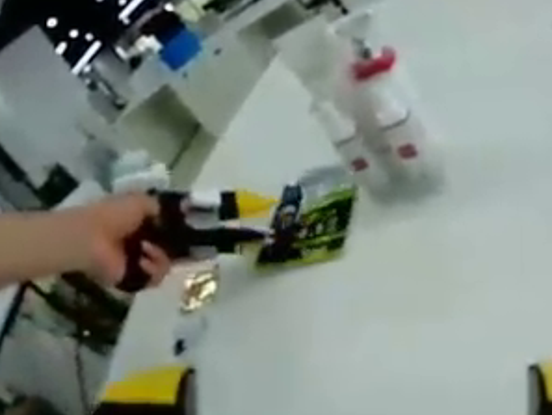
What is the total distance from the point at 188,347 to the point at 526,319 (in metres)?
0.36

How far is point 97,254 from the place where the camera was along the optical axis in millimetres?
335

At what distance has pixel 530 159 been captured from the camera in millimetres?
289

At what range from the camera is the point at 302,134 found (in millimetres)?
617

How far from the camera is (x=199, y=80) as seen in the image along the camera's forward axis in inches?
112.99

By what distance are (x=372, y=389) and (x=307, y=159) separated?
35.6 cm

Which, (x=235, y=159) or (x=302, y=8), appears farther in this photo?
(x=302, y=8)

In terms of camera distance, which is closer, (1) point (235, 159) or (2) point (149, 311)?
(2) point (149, 311)

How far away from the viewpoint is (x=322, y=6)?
3.20 metres

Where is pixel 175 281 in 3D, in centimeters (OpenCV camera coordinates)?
(-15.2, 10.9, 56.0)

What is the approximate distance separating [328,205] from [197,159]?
121.02 inches

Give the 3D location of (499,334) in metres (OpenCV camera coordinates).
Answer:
(0.143, 0.086, 0.217)

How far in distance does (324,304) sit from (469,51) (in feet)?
1.35

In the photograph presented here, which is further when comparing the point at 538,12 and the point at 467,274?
the point at 538,12

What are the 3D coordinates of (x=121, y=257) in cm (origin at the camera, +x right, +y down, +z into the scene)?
(-15.2, 4.8, 35.6)

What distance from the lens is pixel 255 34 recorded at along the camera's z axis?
2.75m

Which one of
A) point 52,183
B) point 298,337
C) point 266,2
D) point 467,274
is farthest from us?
point 52,183

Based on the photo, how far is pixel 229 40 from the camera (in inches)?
101.61

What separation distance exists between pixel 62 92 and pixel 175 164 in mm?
1838

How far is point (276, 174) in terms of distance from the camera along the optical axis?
0.58 m

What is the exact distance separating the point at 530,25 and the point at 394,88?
1.041 ft

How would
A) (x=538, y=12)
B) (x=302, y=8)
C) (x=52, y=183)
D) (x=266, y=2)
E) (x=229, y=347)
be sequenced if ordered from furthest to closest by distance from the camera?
(x=52, y=183)
(x=302, y=8)
(x=266, y=2)
(x=538, y=12)
(x=229, y=347)

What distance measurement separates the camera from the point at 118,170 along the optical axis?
41.0 centimetres
